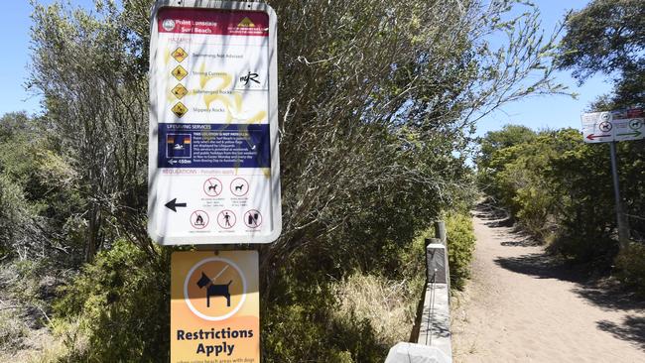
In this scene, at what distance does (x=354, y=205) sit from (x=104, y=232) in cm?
660

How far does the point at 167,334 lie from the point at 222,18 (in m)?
2.74

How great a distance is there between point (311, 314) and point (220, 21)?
3502 millimetres

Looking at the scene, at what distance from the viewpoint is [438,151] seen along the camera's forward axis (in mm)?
5055

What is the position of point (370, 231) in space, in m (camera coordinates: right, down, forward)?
(0.81, 0.85, 7.91)

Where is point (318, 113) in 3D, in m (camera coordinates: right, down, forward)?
(-0.04, -0.54, 3.70)

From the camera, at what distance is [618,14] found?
12.7 m

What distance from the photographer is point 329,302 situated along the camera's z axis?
5.27 m

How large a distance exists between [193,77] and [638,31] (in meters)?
14.0

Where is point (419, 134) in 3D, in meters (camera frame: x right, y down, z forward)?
(0.84, -0.41, 4.07)

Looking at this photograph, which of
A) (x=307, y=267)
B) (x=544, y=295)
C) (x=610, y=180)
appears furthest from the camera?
(x=610, y=180)

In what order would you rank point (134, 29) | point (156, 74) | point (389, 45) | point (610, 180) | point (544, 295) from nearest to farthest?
point (156, 74) → point (389, 45) → point (134, 29) → point (544, 295) → point (610, 180)

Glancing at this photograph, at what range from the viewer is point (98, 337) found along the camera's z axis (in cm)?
396

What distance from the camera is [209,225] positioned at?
2135 mm

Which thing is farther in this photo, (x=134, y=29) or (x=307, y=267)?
(x=307, y=267)

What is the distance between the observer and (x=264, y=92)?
7.38 feet

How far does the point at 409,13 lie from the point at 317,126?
118 cm

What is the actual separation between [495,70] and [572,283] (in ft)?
35.2

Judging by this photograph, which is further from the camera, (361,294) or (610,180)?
(610,180)

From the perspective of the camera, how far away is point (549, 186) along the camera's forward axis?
18.3m

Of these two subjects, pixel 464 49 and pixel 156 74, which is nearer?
pixel 156 74

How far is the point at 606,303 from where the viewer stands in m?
10.5

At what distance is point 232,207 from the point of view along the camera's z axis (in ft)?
7.08
